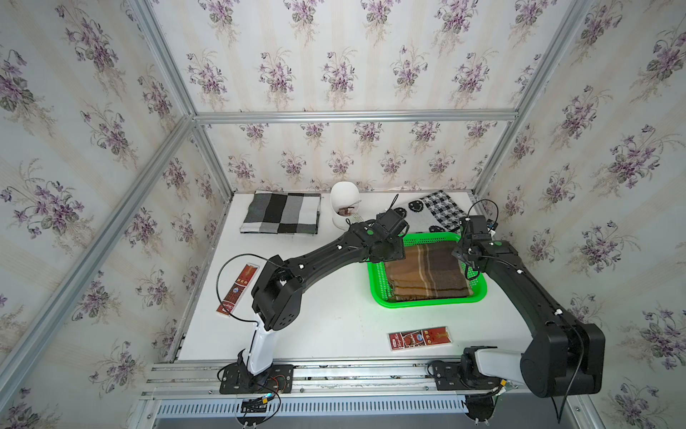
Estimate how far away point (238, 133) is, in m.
1.038
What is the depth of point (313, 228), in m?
1.062
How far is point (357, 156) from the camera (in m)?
1.134
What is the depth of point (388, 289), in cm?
92.5
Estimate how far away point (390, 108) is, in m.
0.981
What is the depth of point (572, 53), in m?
0.774
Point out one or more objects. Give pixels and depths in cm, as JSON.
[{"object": "black white checkered scarf", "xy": [269, 212], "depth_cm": 112.2}, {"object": "aluminium front rail frame", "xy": [366, 394], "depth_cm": 73.1}, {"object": "red flat packet front", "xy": [436, 335], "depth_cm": 80.9}]
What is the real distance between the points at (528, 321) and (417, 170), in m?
0.839
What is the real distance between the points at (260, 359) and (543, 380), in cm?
54.2
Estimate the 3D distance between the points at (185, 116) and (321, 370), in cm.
96.5
